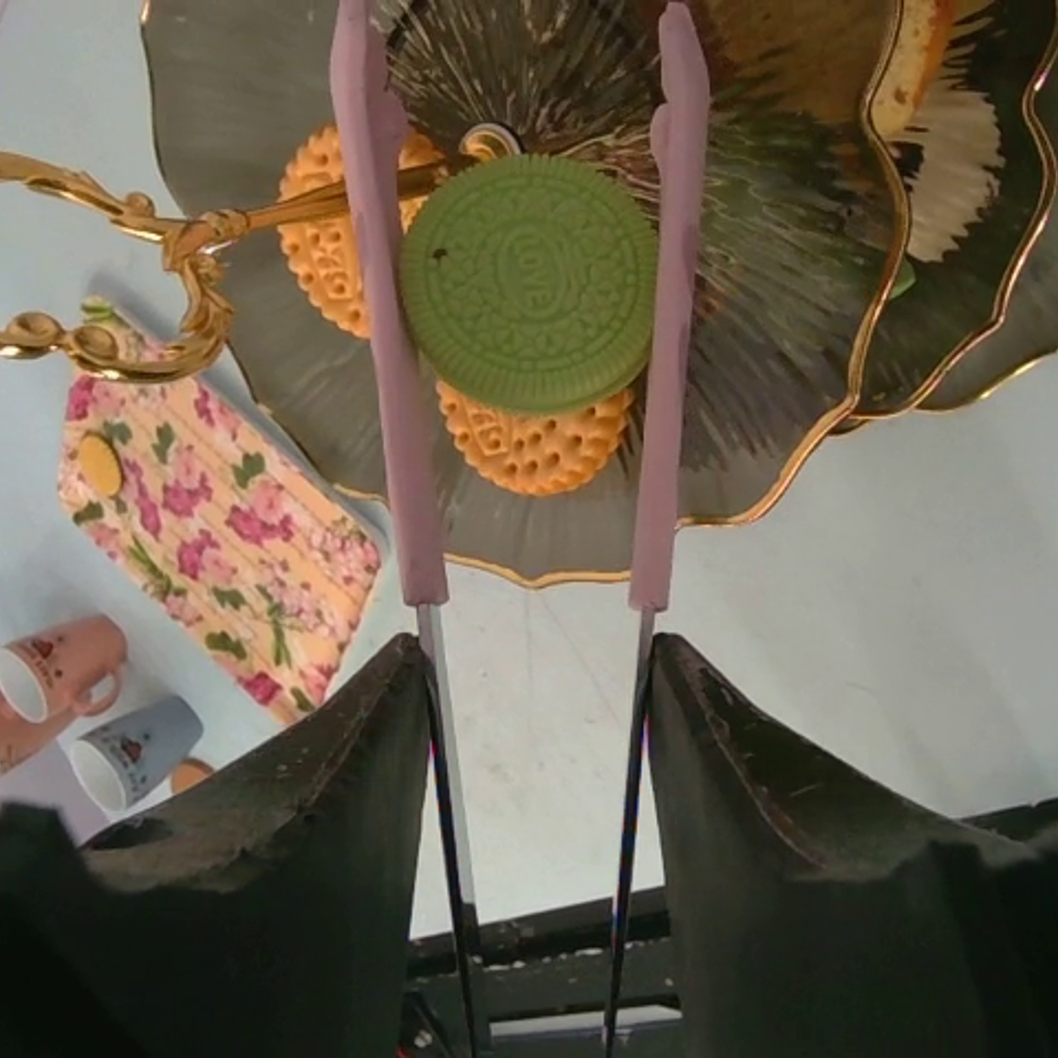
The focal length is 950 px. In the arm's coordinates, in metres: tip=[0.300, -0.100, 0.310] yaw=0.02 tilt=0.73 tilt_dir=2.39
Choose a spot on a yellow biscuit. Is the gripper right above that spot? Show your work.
Yellow biscuit: pixel (536, 452)
Where the gripper would land: (946, 321)
Gap right in the picture ≈ -0.019 m
Gap up in the picture ≈ 0.020 m, ignoring height (the point only appears below the landing spot because of the viewpoint)
Picture right, in the arm's axes = (cos(yaw), sin(yaw)) = (cos(0.02), sin(0.02)) = (1.000, 0.020)
Picture up, in the arm's axes = (-sin(yaw), cos(yaw)) = (-0.020, 1.000)
Move = gap right × picture right + gap up × picture up = -0.019 × (1.000, 0.020) + 0.020 × (-0.020, 1.000) = (-0.019, 0.020) m
Goal = tip + move = (0.300, -0.100) + (-0.019, 0.020) = (0.281, -0.080) m
Distance to move = √((-0.019)² + 0.020²) = 0.028 m
Lined up (within 0.02 m)? 0.028 ≥ 0.02, so no
